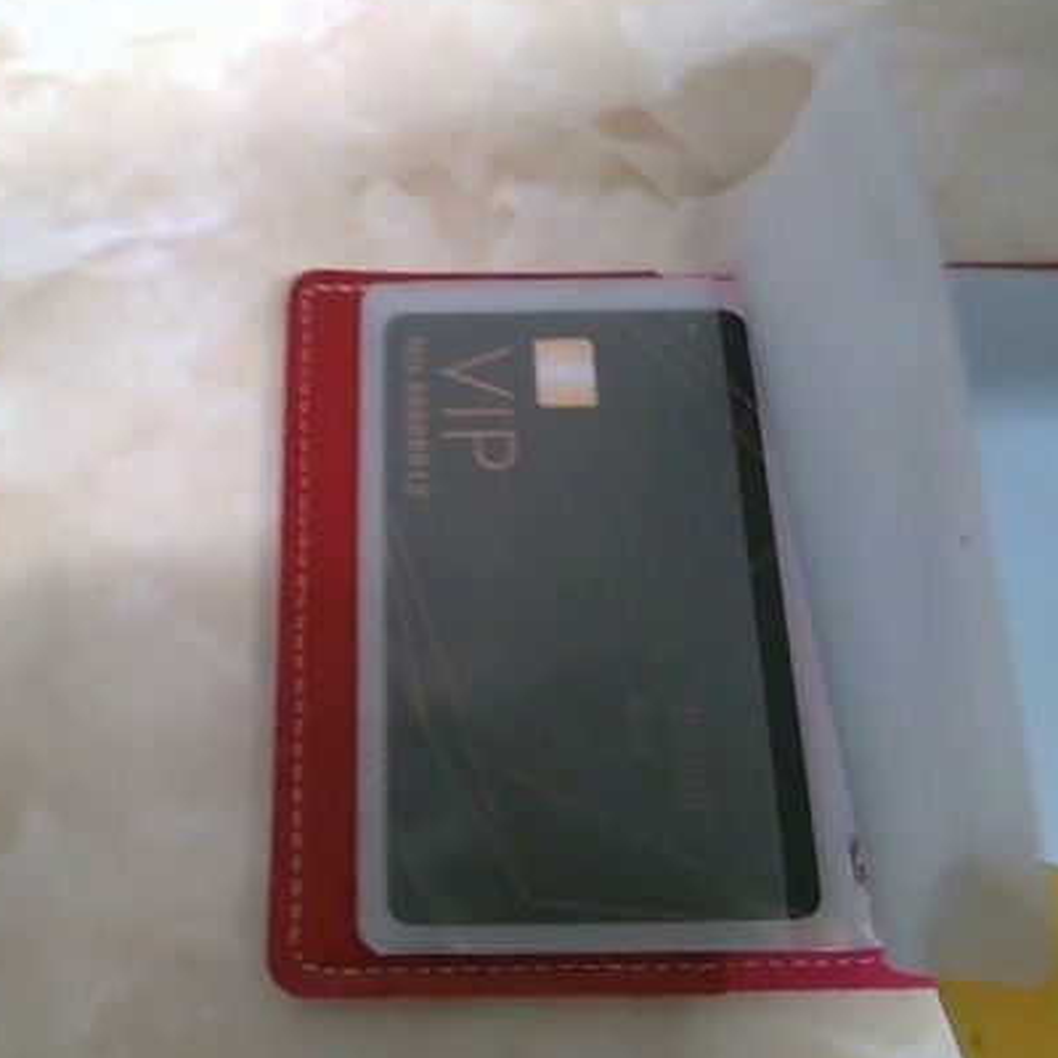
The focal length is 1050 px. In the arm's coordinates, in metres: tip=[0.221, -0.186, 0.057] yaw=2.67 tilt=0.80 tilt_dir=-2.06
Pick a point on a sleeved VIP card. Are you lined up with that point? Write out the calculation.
Sleeved VIP card: at (584, 764)
Where the gripper would land if lowered straight down: (415, 900)
Error right in the picture ≈ 0.022 m
Error up in the picture ≈ 0.017 m
Picture right, in the arm's axes = (cos(yaw), sin(yaw)) = (cos(2.67), sin(2.67)) = (-0.891, 0.454)
Picture up, in the arm's axes = (-sin(yaw), cos(yaw)) = (-0.454, -0.891)
Move = error right × picture right + error up × picture up = 0.022 × (-0.891, 0.454) + 0.017 × (-0.454, -0.891) = (-0.027, -0.005) m
New position = tip + move = (0.221, -0.186) + (-0.027, -0.005) = (0.194, -0.191) m
Distance to move = √((-0.027)² + (-0.005)²) = 0.027 m
Lined up (within 0.02 m)? 0.027 ≥ 0.02, so no
